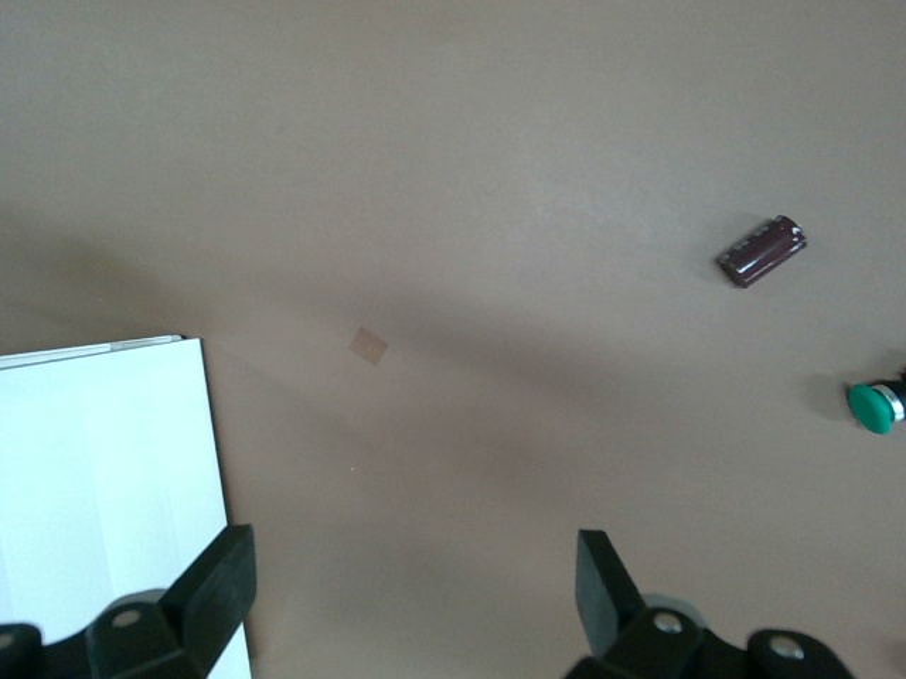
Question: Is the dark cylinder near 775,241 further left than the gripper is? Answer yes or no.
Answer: No

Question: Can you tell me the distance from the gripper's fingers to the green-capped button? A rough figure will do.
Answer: 39 cm

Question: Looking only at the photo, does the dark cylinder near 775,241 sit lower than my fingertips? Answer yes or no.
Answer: No

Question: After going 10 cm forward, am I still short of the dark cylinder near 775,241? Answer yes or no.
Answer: Yes

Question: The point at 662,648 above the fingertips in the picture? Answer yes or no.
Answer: No

